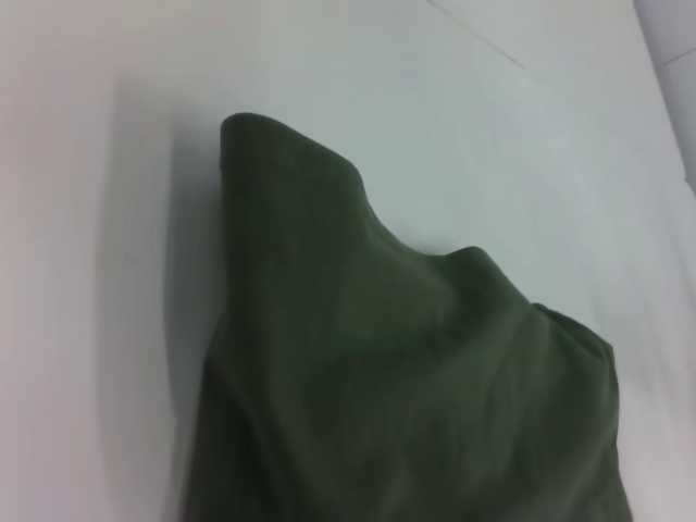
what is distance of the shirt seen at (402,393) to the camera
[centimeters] Approximately 25.7 centimeters.
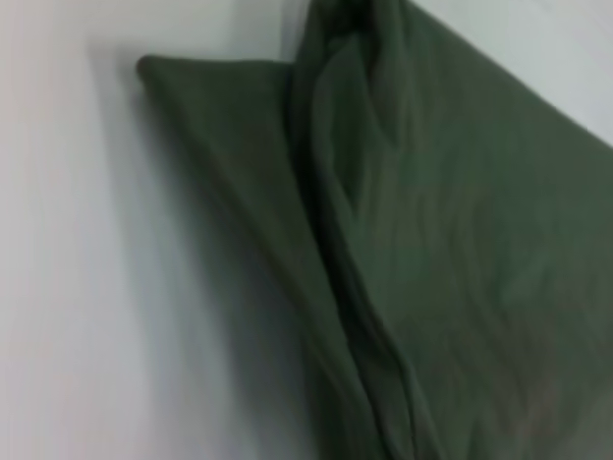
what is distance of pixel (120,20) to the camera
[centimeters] Approximately 22.2 centimeters.
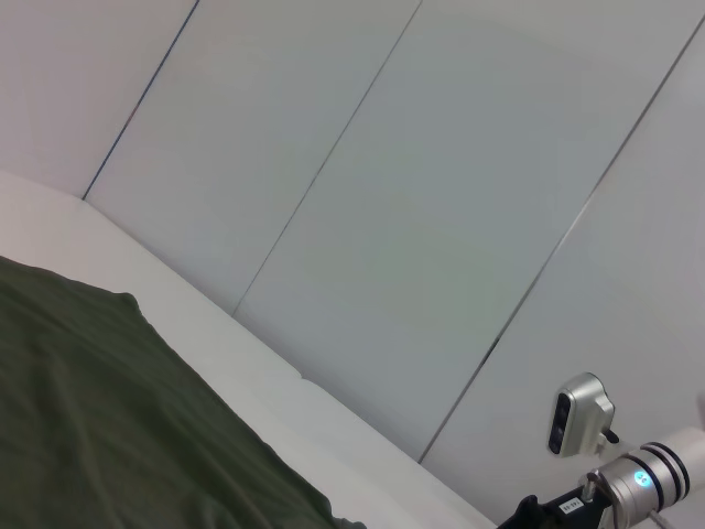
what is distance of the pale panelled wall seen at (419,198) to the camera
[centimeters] Approximately 100.7 centimeters.
